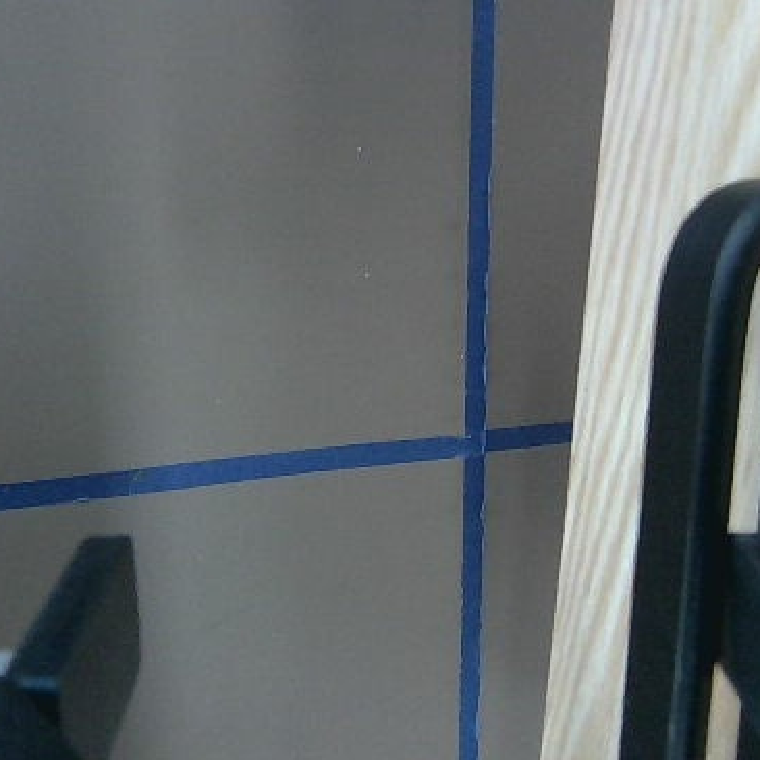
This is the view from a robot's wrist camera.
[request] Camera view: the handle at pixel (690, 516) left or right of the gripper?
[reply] right
